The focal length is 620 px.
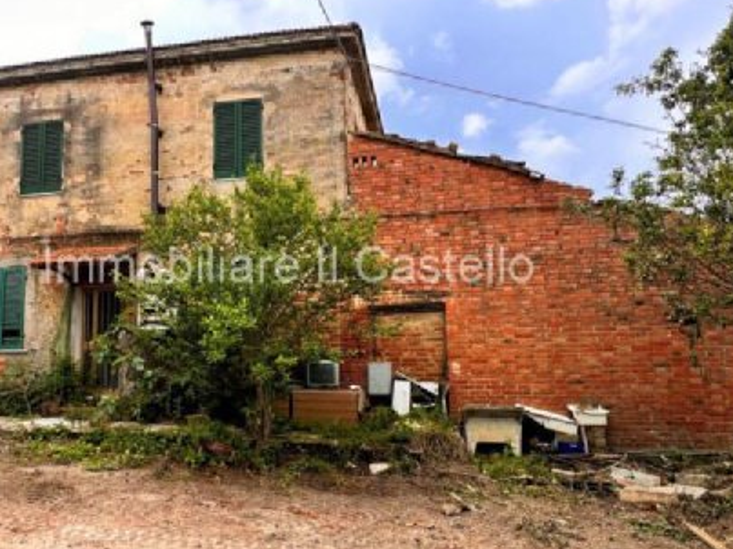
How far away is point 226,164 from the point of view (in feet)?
33.0

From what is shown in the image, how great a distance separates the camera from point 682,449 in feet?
27.4

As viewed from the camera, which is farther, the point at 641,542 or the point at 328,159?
the point at 328,159

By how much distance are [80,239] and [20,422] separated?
10.8 ft

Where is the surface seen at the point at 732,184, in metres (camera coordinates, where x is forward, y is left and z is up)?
(5.88, -3.12, 0.78)

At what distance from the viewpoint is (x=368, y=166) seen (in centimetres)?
963

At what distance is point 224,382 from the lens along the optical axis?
6.86 metres

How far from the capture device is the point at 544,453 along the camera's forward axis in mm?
8001

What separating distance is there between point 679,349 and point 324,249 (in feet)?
16.4

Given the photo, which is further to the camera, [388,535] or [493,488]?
[493,488]

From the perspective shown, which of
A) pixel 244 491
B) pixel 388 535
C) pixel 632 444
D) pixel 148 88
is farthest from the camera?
pixel 148 88

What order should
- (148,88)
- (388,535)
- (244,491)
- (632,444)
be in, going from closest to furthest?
(388,535) < (244,491) < (632,444) < (148,88)

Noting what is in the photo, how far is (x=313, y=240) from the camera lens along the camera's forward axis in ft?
21.6

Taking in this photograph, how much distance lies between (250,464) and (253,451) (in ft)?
0.47

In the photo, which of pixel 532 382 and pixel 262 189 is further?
pixel 532 382

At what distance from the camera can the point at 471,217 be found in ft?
30.4

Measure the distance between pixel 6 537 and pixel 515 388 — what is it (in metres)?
6.50

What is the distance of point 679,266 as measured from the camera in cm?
679

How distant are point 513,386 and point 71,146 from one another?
8.21m

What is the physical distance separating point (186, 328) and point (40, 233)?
5.34m

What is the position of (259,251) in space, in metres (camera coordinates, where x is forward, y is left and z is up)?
(6.35, 1.14, 0.23)

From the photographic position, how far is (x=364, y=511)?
5513mm

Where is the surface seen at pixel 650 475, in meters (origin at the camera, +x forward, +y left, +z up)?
(7.01, -2.95, -2.14)
